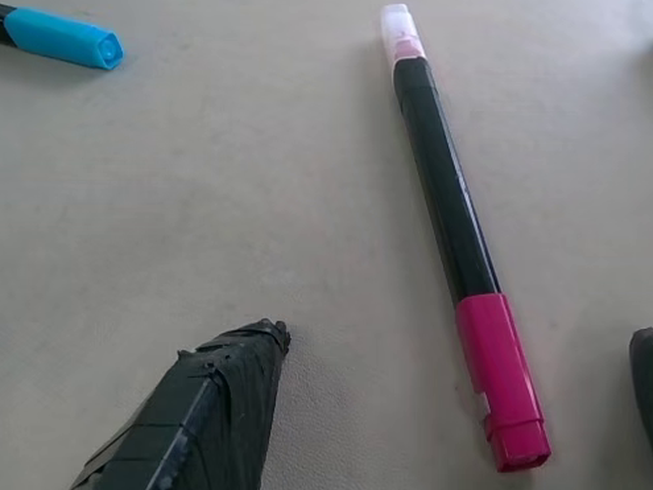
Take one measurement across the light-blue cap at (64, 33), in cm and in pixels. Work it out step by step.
Physical size ≈ 1.2 cm
Endpoints: (58, 58), (68, 18)
Size in the image = √((68 - 58)² + (58 - 18)²) = 41 px
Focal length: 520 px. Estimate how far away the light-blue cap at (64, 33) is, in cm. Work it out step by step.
Depth = focal length · physical size / size in the image = 520 · 1.2 / 41 = 15.2 cm
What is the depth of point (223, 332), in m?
0.106
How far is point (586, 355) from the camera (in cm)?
10.4
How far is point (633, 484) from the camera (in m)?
0.090
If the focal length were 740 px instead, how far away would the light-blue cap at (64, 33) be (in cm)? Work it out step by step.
Depth = focal length · physical size / size in the image = 740 · 1.2 / 41 = 21.7 cm
